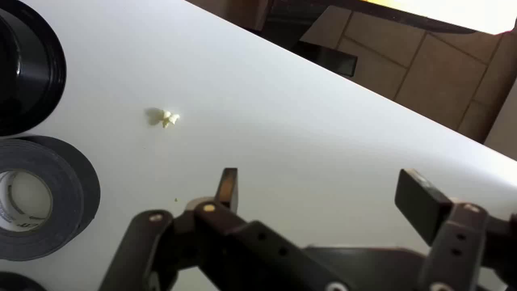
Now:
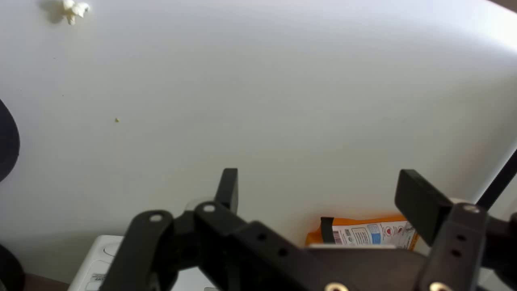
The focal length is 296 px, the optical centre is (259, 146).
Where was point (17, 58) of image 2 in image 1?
[118, 145]
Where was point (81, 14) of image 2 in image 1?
[174, 122]
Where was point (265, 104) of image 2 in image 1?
[294, 201]
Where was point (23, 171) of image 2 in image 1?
[92, 231]
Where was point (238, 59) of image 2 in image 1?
[277, 163]
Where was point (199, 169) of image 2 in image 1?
hidden
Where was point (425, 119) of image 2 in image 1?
hidden
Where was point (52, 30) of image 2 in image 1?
[149, 129]
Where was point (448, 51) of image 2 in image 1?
[445, 176]
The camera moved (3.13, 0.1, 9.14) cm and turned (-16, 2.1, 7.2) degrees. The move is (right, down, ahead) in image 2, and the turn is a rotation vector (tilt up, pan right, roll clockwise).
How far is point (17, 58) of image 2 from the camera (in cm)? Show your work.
Match in image 1: (118, 145)
Lens distortion: small
With the camera's turn undone = (118, 145) rotated by (16, -2.1, -7.2) degrees = (95, 79)
Shift in x = 95 − 17 = 78 px
Pixels from centre = 95 − 259 = -164 px
Depth = (focal length × move right − pixels from centre × move ahead) ÷ shift = (296 × 3.13 − (-164) × 9.14) ÷ 78 = (926.48 − (-1498.96)) ÷ 78 = 2425.44 ÷ 78 = 31.1 cm
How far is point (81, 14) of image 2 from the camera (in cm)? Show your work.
Match in image 1: (174, 122)
Lens distortion: small
With the camera's turn undone = (174, 122) rotated by (16, -2.1, -7.2) degrees = (149, 47)
Shift in x = 149 − 81 = 68 px
Pixels from centre = 149 − 259 = -110 px
Depth = (focal length × move right − pixels from centre × move ahead) ÷ shift = (296 × 3.13 − (-110) × 9.14) ÷ 68 = (926.48 − (-1005.4)) ÷ 68 = 1931.88 ÷ 68 = 28.4 cm
